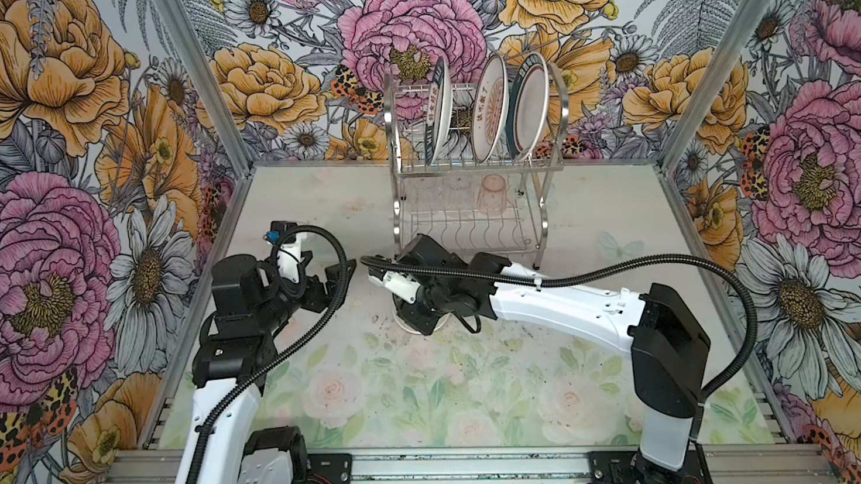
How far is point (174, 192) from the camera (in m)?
0.956
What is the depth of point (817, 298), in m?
0.791
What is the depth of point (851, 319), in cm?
73.0
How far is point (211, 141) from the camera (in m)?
1.123
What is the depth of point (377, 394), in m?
0.844
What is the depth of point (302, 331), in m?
0.922
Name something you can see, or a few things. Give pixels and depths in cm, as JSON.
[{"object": "aluminium front rail", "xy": [792, 473], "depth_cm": 76.8}]
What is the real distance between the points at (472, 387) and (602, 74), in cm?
77.8
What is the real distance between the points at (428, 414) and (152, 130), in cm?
77.5
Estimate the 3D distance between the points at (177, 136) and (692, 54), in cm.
118.4
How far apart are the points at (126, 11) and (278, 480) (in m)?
0.835
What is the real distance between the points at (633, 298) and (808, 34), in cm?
69.9
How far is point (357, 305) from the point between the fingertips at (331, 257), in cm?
23.1
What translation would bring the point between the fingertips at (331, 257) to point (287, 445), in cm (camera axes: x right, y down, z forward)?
-3.4, 25.8, -12.5
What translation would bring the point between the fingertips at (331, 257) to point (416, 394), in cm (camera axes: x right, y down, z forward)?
14.5, 26.5, 6.5
